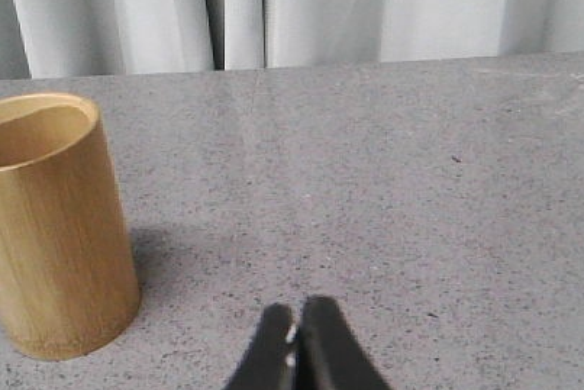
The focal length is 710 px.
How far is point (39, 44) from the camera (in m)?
0.716
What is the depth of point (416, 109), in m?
0.630
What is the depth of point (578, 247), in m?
0.461
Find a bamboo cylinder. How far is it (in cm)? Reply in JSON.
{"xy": [39, 219], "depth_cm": 35.0}
